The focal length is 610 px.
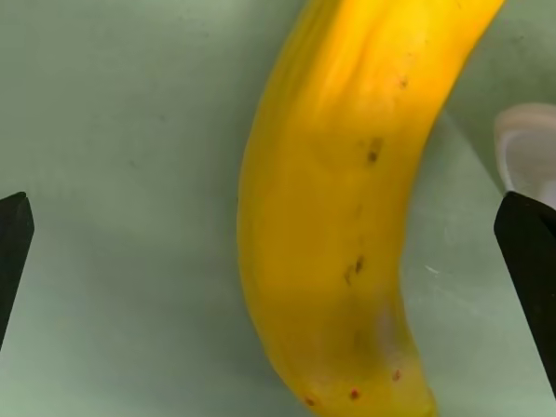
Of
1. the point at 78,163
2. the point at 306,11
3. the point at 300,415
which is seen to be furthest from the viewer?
the point at 300,415

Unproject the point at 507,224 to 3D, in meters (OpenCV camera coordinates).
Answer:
(0.043, 0.003, 0.120)

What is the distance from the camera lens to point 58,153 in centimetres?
14.6

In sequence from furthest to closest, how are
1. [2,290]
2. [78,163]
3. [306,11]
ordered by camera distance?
[78,163], [306,11], [2,290]

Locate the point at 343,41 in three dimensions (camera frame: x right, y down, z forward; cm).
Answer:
(1.1, -2.9, 10.8)

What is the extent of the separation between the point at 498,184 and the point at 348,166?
0.194 feet

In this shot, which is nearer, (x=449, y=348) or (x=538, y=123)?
(x=538, y=123)

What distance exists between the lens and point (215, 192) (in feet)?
0.496

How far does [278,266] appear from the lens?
4.81 inches

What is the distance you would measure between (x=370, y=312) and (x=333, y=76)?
0.157 ft

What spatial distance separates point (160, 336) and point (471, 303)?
8.3 cm

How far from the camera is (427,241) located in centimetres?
15.9

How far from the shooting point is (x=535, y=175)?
13.5 cm

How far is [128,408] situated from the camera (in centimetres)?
16.4

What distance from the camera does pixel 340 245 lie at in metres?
0.119

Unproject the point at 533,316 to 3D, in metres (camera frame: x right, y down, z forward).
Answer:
(0.043, 0.019, 0.108)

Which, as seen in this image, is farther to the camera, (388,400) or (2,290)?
(388,400)

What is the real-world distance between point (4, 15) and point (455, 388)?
0.151 meters

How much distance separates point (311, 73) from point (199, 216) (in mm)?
55

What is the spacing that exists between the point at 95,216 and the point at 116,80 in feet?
0.113

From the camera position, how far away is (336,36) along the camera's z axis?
0.108 m

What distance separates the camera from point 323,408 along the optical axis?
0.444 feet
